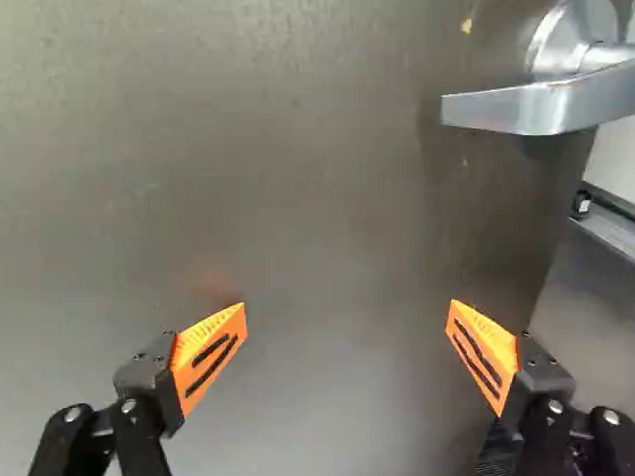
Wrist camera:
What's the depth to the point at (76, 418), in centimeters? No need to be exact. Digits only. Answer: 10
What's the depth to the point at (172, 416), in centimeters? No need to be exact. Digits only. Answer: 12
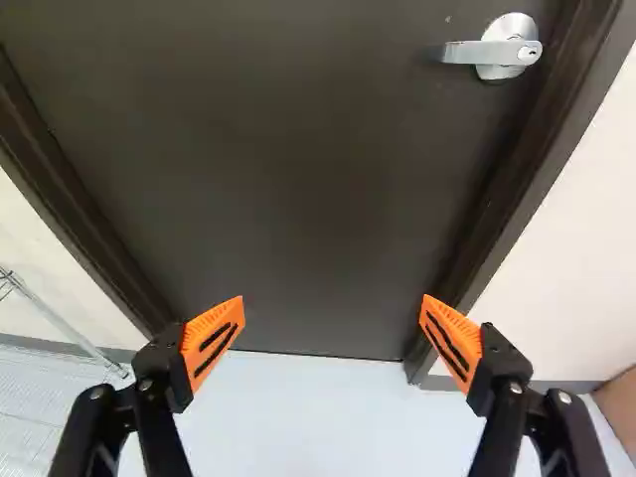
What's the depth to the point at (487, 464), in centimeters? No need to be exact. Digits only. Answer: 8
What's the depth to the point at (196, 343), in centimeters? No need to be exact. Digits only. Answer: 13
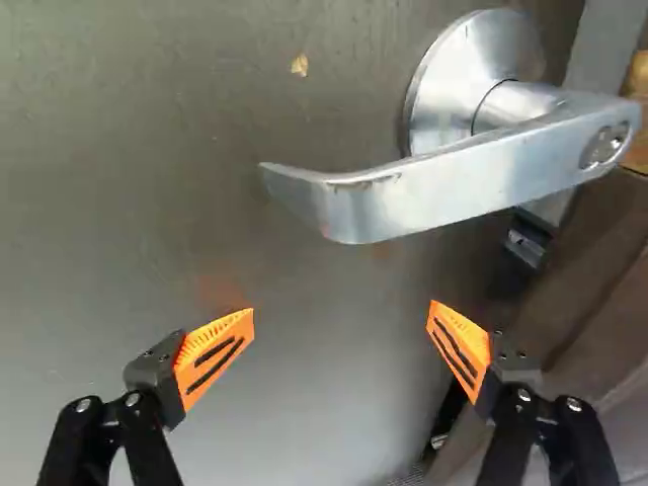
What's the depth to the point at (65, 466), in centimeters? No need to be exact. Digits only. Answer: 8
What's the depth to the point at (180, 400), in centimeters? No need to be exact. Digits only. Answer: 11
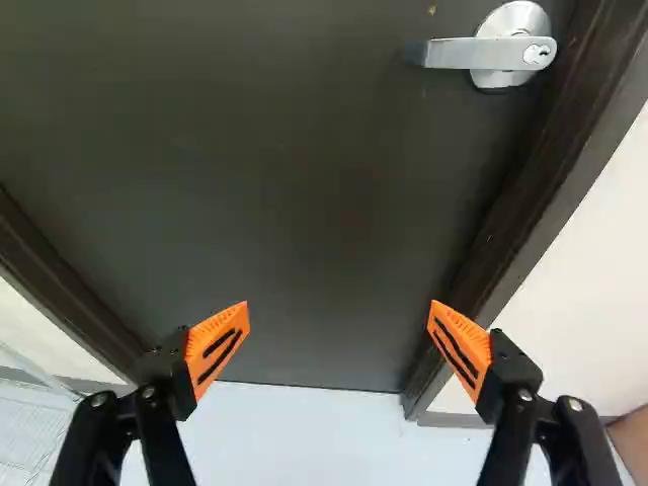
What's the depth to the point at (586, 443), in centimeters? No need to be exact. Digits only. Answer: 8
What's the depth to the point at (74, 450), in centimeters? No need to be exact. Digits only. Answer: 8
